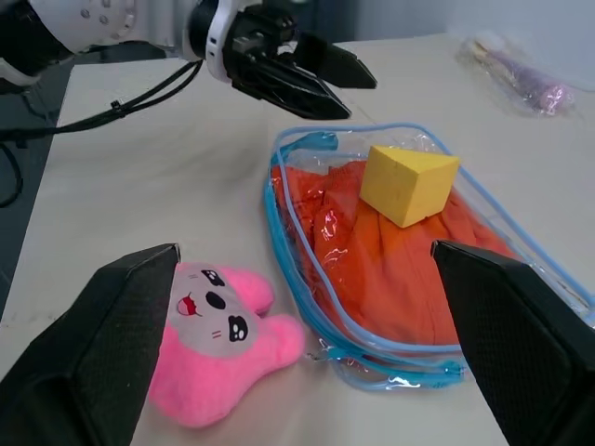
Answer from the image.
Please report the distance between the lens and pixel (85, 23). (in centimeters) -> 24.6 cm
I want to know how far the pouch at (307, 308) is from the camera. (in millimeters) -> 229 mm
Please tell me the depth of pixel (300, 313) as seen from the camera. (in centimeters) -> 23.8 cm
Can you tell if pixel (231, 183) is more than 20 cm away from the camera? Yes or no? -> yes
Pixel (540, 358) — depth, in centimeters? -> 6.1 cm
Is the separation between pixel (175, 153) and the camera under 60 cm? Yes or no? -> yes
